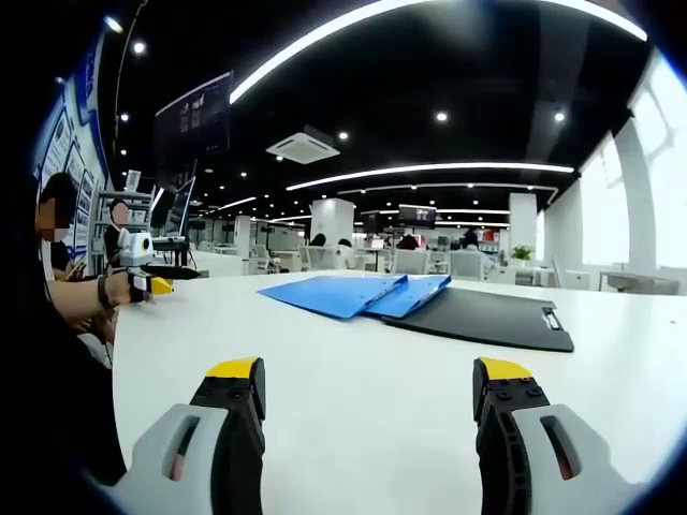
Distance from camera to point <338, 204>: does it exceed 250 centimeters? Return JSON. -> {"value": true}
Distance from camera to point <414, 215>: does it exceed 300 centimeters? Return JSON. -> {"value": true}
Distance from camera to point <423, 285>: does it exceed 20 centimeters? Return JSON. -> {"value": true}
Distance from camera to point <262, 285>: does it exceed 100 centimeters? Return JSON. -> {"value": false}
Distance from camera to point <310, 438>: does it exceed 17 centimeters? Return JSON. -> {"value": false}
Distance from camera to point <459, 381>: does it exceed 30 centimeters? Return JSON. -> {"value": false}
